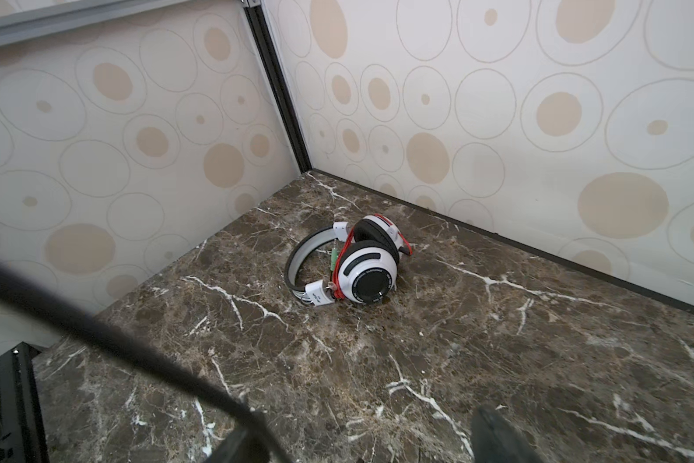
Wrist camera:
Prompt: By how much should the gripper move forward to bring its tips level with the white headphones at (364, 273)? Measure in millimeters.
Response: 324

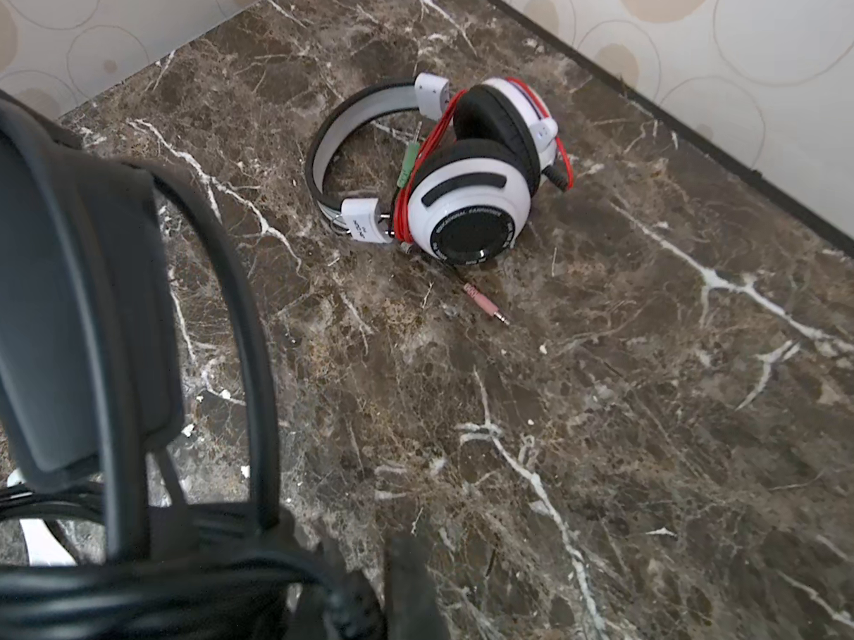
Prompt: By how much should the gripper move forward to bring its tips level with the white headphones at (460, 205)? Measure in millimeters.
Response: 273

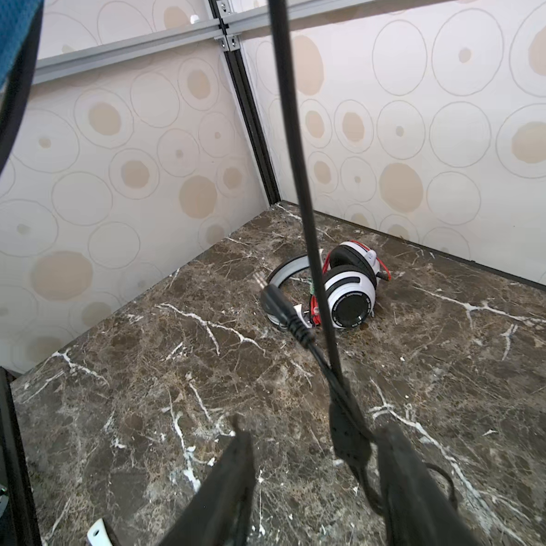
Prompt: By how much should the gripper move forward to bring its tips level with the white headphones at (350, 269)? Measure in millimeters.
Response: 377

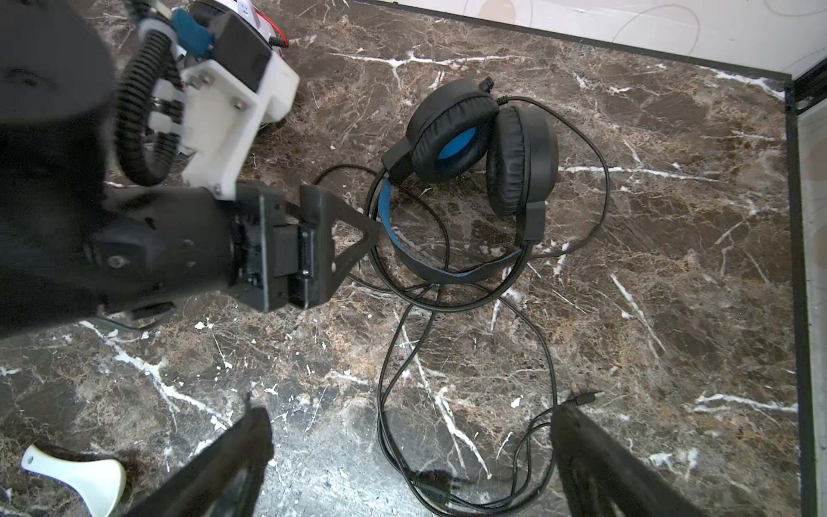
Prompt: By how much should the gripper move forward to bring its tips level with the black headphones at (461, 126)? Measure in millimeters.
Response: 229

